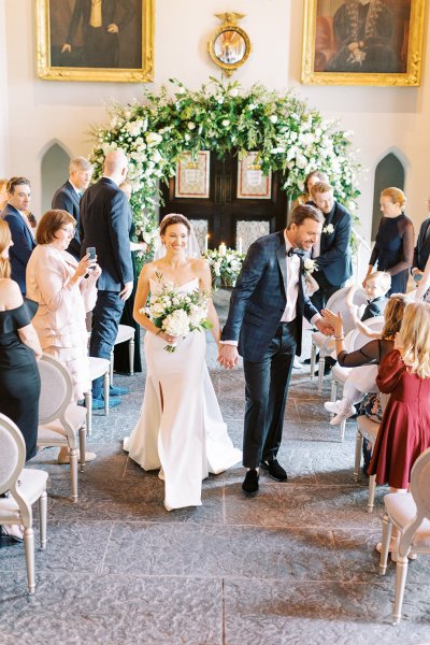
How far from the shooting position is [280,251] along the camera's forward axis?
15.9 feet

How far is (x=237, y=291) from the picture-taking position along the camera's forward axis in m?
4.87

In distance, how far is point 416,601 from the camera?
3.87 metres

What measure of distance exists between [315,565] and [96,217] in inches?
145

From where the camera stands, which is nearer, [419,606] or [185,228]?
[419,606]

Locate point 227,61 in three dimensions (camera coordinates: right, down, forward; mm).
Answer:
(190, -4012, 11359)

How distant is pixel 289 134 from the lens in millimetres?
10281

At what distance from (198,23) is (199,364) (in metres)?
7.87

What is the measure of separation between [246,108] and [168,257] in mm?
5733

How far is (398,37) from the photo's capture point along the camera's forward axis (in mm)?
11344

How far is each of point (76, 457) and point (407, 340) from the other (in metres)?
2.44

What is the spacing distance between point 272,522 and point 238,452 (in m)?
1.07

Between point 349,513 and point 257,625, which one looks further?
point 349,513

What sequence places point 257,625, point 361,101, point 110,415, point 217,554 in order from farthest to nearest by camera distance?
point 361,101 > point 110,415 > point 217,554 > point 257,625

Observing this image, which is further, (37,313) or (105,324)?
(105,324)

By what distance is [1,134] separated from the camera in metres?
11.3

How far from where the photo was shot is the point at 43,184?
15297 mm

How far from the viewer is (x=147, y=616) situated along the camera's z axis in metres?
3.68

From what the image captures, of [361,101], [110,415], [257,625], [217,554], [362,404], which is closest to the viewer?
[257,625]

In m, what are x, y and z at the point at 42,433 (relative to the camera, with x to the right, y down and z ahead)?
(-1.10, 0.71, 4.73)

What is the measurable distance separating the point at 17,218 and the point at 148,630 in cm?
437

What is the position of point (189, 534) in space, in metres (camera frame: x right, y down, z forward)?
(-0.16, 1.30, 4.54)

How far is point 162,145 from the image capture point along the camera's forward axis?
33.7 feet
